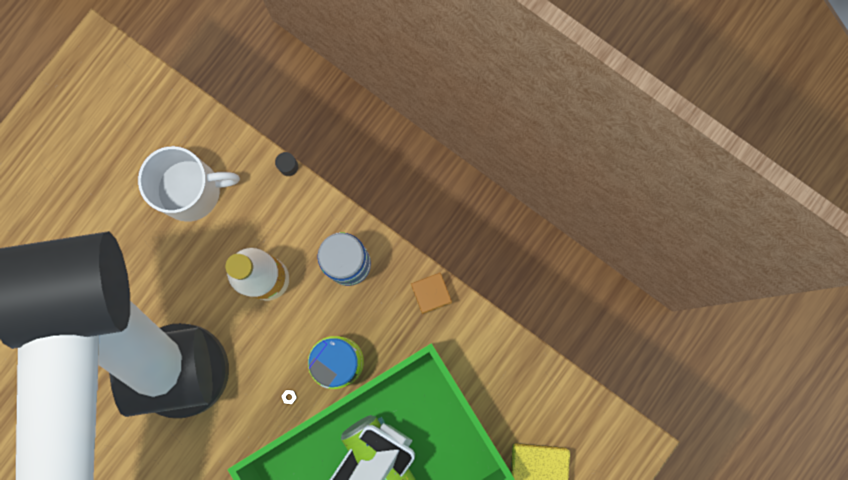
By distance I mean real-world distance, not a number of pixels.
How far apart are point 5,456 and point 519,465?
698mm

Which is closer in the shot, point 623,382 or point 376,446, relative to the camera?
point 376,446

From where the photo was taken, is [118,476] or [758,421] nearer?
[118,476]

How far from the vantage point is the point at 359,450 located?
1374mm

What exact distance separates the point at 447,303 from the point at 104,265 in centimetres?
55.9

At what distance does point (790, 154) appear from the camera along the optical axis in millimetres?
2280

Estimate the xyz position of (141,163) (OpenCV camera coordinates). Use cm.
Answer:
(-39.5, -10.7, 151.8)

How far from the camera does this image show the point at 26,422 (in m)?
1.044

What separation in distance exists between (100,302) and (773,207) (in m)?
0.738

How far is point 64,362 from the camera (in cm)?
102.1

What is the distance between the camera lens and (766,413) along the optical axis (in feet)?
7.305

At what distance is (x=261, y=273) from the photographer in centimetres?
133.1

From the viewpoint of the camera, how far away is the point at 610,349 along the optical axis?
2241 millimetres

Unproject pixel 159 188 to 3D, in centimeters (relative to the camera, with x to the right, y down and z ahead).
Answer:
(-36.8, -7.2, 151.0)

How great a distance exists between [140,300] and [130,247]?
0.247 feet

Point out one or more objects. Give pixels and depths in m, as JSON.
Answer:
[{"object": "cylinder", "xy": [286, 164], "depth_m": 1.477}, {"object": "jar", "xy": [335, 362], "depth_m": 1.387}]

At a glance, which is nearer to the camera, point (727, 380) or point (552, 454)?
point (552, 454)

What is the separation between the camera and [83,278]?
3.237 feet
